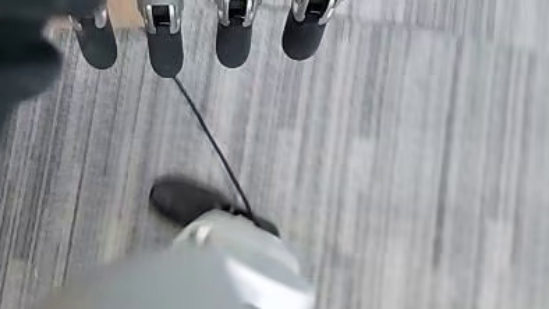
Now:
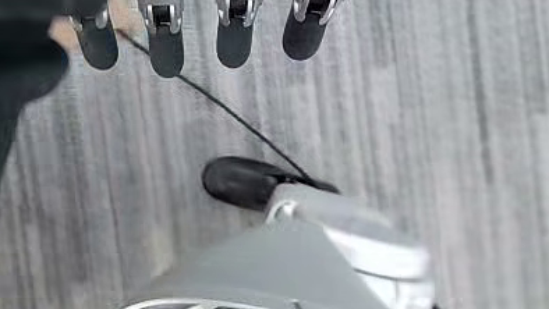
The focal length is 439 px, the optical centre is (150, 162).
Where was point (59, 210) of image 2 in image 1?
[27, 185]
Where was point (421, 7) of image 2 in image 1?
[410, 95]
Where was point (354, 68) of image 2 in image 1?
[340, 131]
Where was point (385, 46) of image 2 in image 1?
[371, 119]
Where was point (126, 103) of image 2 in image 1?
[124, 101]
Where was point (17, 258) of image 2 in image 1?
out of view
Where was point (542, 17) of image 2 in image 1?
[511, 134]
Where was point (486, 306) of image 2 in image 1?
out of view
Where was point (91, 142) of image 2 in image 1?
[80, 128]
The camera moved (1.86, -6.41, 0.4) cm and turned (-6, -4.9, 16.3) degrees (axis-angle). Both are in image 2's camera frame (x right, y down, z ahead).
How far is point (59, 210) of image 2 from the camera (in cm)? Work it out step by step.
In image 1: (27, 185)
Lens distortion: small
Without the rotation = (27, 185) rotated by (6, 4.9, -16.3) degrees = (71, 167)
Parallax in y = 167 - 210 = -43 px
Pixels from centre = 167 - 162 = 5 px
Depth = (focal length * move down - pixels from centre * move ahead) / parallax = (439 * (-6.41) - 5 * 0.4) / (-43) = (-2813.99 - 2) / (-43) = -2815.99 / (-43) = 65.5 cm
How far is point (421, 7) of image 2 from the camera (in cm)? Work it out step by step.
In image 1: (410, 95)
Lens distortion: small
Without the rotation = (410, 95) rotated by (6, 4.9, -16.3) degrees = (433, -41)
Parallax in y = -41 - 7 = -48 px
Pixels from centre = -41 - 162 = -203 px
Depth = (focal length * move down - pixels from centre * move ahead) / parallax = (439 * (-6.41) - (-203) * 0.4) / (-48) = (-2813.99 - (-81.2)) / (-48) = -2732.79 / (-48) = 56.9 cm
